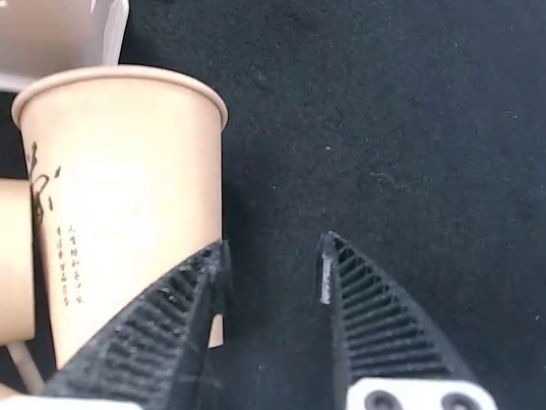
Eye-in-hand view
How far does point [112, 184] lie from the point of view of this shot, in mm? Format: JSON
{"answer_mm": 134}
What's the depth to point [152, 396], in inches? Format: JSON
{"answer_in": 3.3}
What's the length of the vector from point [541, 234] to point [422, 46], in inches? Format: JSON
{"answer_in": 4.4}
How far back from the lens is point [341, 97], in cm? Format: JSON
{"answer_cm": 23.0}
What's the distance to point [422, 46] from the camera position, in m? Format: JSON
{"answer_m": 0.248}
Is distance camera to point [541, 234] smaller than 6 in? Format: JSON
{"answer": false}
